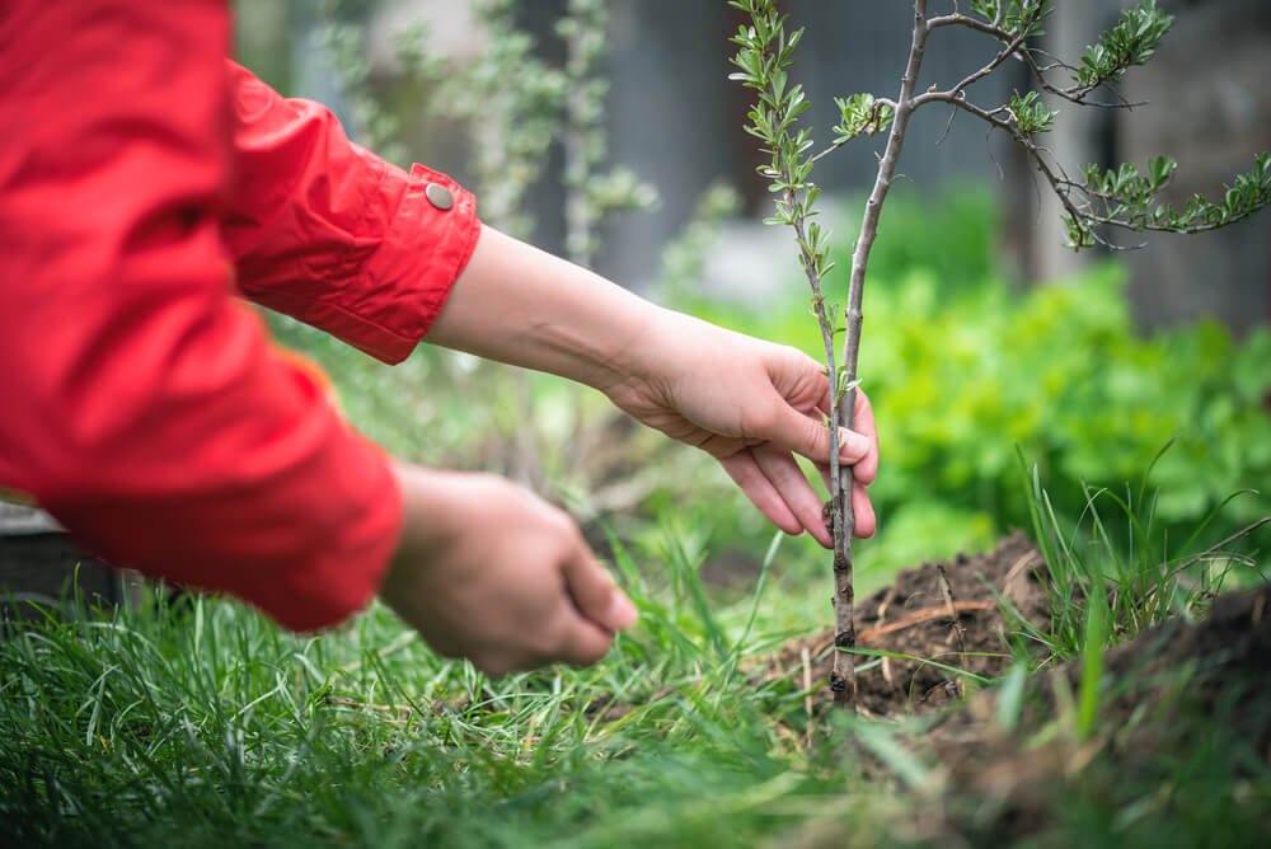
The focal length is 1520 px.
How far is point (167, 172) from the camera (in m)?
0.71
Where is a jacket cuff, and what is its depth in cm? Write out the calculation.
Pixel: (407, 264)
Endpoints: (364, 348), (450, 178)
Apparent size = sqrt((450 - 364)^2 + (348 - 178)^2) = 191 px
True size: about 12.0 cm
Depth = focal length * true size / apparent size = 1520 * 12.0 / 191 = 95.5 cm
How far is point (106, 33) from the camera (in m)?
0.70
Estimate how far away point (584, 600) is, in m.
0.81
